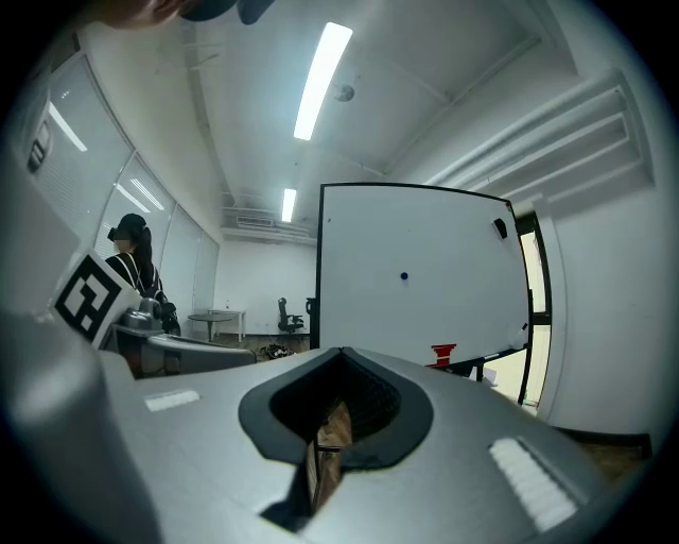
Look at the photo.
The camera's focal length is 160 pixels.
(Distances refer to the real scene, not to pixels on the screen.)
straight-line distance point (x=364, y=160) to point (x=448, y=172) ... 1.79 m
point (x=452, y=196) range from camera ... 0.76 m
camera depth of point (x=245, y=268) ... 3.93 m
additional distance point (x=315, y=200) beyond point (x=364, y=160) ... 1.13 m
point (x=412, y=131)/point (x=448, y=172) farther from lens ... point (x=412, y=131)
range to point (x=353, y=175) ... 2.75 m
